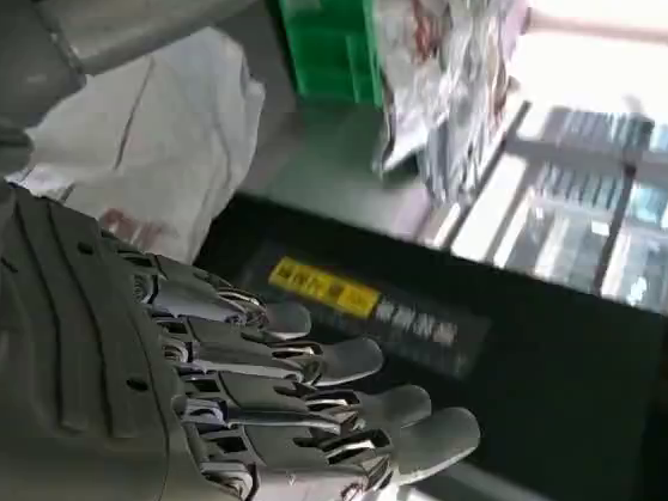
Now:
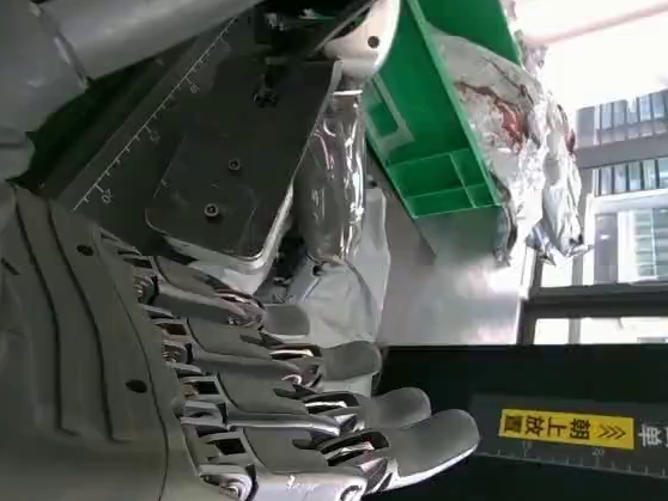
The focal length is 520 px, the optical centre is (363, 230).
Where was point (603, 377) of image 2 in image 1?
[377, 259]
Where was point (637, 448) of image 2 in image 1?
[369, 318]
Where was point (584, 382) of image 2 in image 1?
[360, 258]
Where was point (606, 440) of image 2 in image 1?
[349, 305]
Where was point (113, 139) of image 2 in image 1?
out of view
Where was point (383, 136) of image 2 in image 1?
out of view
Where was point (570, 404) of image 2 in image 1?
[338, 271]
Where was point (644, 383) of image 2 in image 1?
[405, 272]
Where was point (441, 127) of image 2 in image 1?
[346, 3]
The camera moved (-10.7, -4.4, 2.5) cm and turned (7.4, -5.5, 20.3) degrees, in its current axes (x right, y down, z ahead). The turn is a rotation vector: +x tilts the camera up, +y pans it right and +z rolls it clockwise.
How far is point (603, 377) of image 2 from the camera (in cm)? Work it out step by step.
In image 1: (377, 259)
Lens distortion: small
Corrected for the turn = (377, 259) rotated by (-7.4, 5.5, -20.3) degrees = (448, 311)
Parallax in x = 448 − 603 = -155 px
Pixels from centre = 448 − 363 = 85 px
Depth = (focal length × move right − pixels from centre × move ahead) / parallax = (520 × (-10.7) − 85 × 2.5) / (-155) = (-5564 − 212.5) / (-155) = -5776.5 / (-155) = 37.3 cm
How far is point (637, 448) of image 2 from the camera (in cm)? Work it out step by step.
In image 1: (369, 318)
Lens distortion: small
Corrected for the turn = (369, 318) rotated by (-7.4, 5.5, -20.3) degrees = (463, 372)
Parallax in x = 463 − 637 = -174 px
Pixels from centre = 463 − 363 = 100 px
Depth = (focal length × move right − pixels from centre × move ahead) / parallax = (520 × (-10.7) − 100 × 2.5) / (-174) = (-5564 − 250) / (-174) = -5814 / (-174) = 33.4 cm
